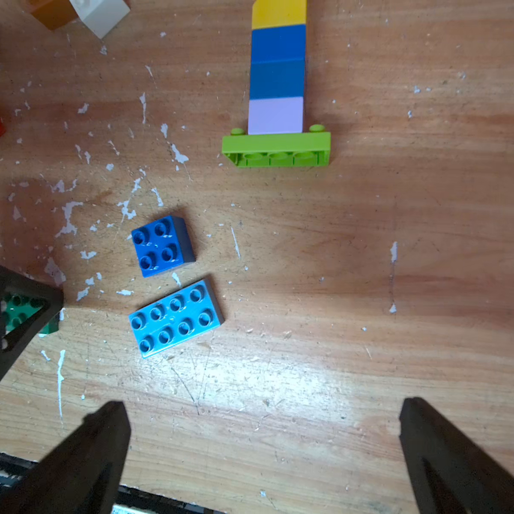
sideways and up-down TCP shift to the lime plate at (275, 149) (inches; count right and down as positive): 0.2, -2.4
end effector to the blue brick at (161, 244) axial (inches): 4.4
the light blue plate at (176, 316) offset from fingertips along pointing direction (inches): 3.9
